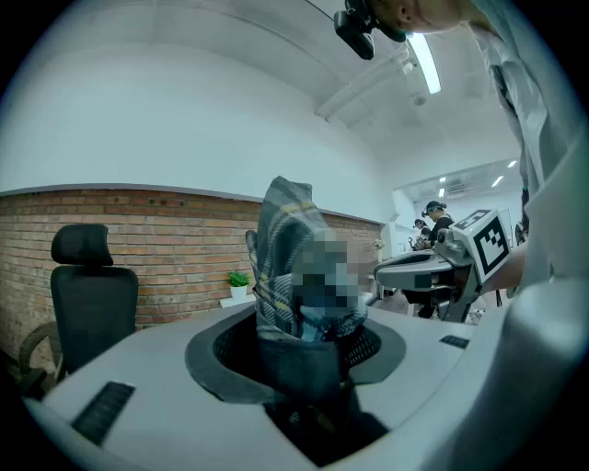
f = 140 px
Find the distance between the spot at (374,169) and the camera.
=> about 233.7 cm
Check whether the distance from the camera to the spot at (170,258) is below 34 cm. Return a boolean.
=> false
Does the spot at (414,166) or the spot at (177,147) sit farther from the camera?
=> the spot at (414,166)
